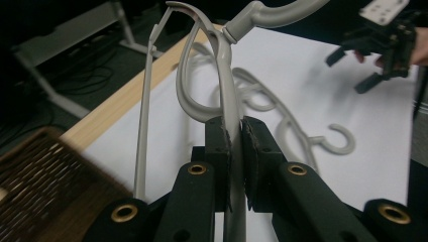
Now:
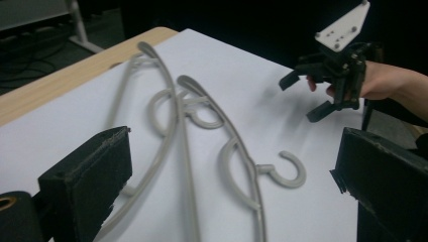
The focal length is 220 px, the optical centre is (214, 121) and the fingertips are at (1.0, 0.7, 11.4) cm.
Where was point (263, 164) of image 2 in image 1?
[315, 136]
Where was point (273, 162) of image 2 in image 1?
[323, 134]
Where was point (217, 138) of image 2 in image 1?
[272, 118]
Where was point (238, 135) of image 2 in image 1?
[290, 114]
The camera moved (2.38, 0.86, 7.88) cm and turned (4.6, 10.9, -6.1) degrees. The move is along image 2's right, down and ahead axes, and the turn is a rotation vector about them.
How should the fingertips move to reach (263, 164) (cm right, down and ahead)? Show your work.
Match in image 1: (315, 136)
Lens distortion: small
Without the rotation = (315, 136) rotated by (-4.6, -10.9, 6.1) degrees = (266, 160)
Parallax in y = 160 - 164 = -4 px, too small to triangulate
Depth by eye: about 33.4 cm
Right of the camera: about 7.6 cm
Down from the camera: about 6.7 cm
From the fingertips = (right, down, depth) - fingertips = (7.6, 6.7, 33.4) - (1.0, 0.7, 11.4) = (6.6, 6.0, 22.0) cm
Would the fingertips close on that exact spot? no
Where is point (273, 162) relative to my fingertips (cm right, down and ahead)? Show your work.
Match in image 1: (323, 134)
Lens distortion: small
Without the rotation = (323, 134) rotated by (-4.6, -10.9, 6.1) degrees = (273, 159)
Parallax in y = 159 - 162 = -3 px, too small to triangulate
Depth by eye: about 35.1 cm
Right of the camera: about 9.4 cm
Down from the camera: about 6.7 cm
From the fingertips = (right, down, depth) - fingertips = (9.4, 6.7, 35.1) - (1.0, 0.7, 11.4) = (8.4, 6.0, 23.7) cm
Would the fingertips close on that exact spot? no
